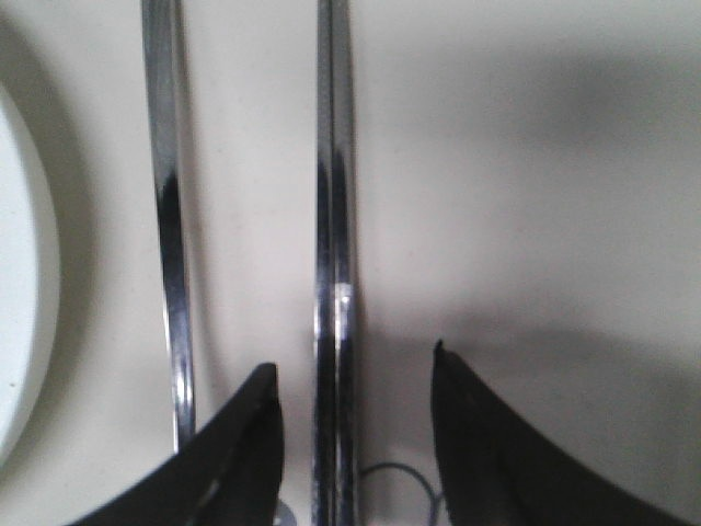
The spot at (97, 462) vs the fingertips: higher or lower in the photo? lower
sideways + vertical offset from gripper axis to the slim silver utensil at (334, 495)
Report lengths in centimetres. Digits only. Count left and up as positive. [+0.6, -3.6]
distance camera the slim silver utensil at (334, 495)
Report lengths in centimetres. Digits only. 13.8
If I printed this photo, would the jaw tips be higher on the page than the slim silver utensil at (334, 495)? yes
